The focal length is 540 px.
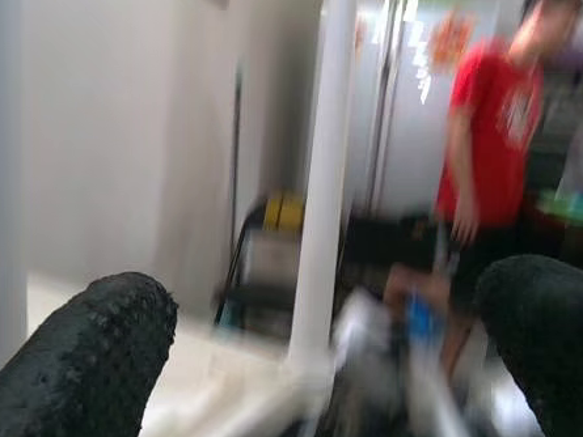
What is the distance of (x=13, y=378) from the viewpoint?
0.064 metres

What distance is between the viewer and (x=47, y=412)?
0.198 ft

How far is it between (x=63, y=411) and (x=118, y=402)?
11 mm

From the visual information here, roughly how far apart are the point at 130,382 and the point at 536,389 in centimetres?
6.1

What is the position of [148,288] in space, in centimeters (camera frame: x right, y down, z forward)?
(-2.4, 1.2, 8.9)

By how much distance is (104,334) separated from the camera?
0.242 ft

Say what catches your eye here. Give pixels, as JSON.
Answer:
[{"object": "red shirt", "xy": [489, 111]}]

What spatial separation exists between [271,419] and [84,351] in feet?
1.497

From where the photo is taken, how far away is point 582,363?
0.072 metres

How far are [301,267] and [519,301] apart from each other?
0.510 metres

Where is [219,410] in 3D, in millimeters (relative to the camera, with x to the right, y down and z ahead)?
(-66, 177, 485)

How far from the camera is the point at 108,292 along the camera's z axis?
0.083m

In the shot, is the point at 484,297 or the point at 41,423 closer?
the point at 41,423

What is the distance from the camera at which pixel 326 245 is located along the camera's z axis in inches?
23.59

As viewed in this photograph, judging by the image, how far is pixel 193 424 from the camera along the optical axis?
0.460m

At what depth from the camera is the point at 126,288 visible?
84 millimetres
